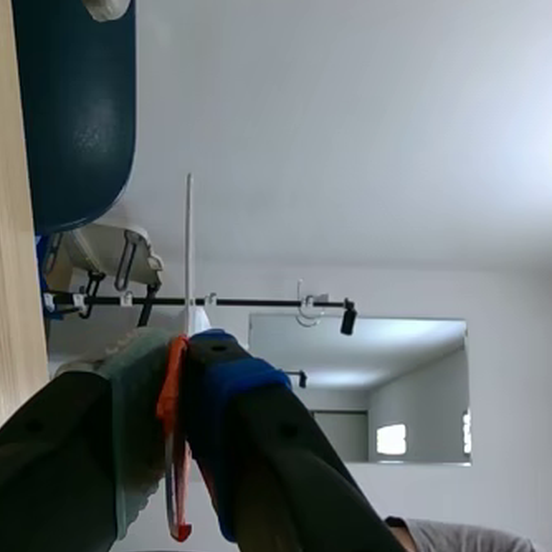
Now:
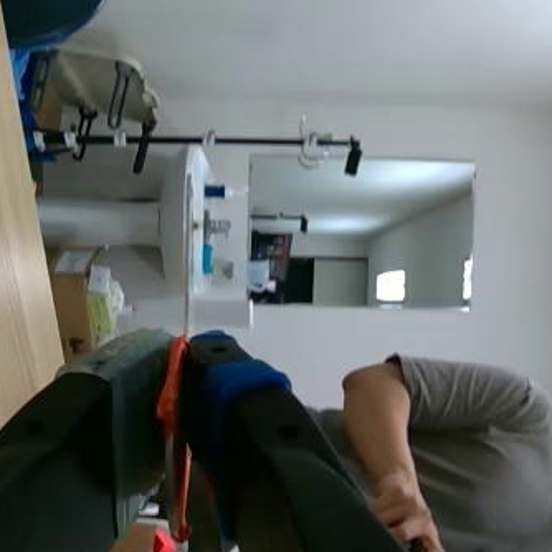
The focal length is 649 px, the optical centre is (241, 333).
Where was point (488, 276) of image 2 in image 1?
[486, 431]
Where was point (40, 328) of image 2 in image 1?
hidden
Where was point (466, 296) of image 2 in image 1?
[467, 450]
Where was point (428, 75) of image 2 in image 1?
[416, 242]
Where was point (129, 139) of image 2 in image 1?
[135, 300]
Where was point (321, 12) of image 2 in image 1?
[314, 188]
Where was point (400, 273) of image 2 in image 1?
[400, 427]
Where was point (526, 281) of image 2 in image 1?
[525, 436]
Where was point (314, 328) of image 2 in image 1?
hidden
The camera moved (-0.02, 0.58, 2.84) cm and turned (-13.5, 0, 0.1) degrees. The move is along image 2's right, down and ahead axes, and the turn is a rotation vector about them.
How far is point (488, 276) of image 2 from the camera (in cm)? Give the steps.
In image 1: (486, 431)
Lens distortion: small
With the camera's turn undone = (486, 431) rotated by (13.5, 0, -0.1) degrees = (484, 277)
Disparity in x = 484 − 488 = -4 px, too small to triangulate
Estimated depth ≈ 255.5 cm
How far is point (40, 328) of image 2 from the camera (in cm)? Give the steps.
In image 1: hidden, so can't triangulate
Estimated depth ≈ 56.4 cm
